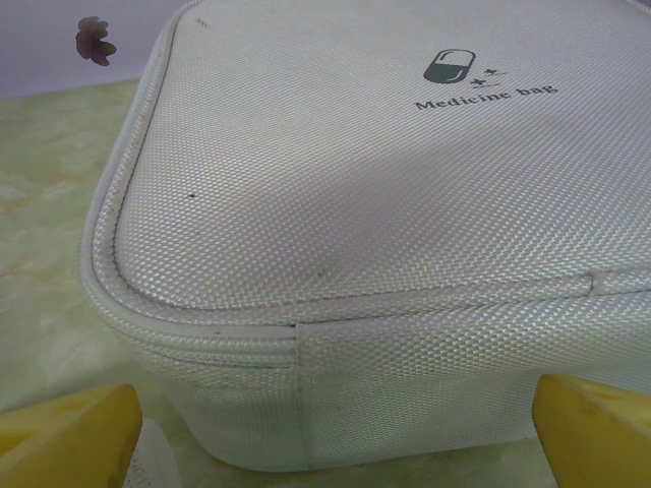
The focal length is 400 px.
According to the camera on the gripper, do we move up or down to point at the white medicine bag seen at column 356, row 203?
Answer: up
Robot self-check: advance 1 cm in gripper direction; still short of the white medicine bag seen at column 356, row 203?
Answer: Yes
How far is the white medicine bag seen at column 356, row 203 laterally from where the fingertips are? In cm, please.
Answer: 0.6 to the right
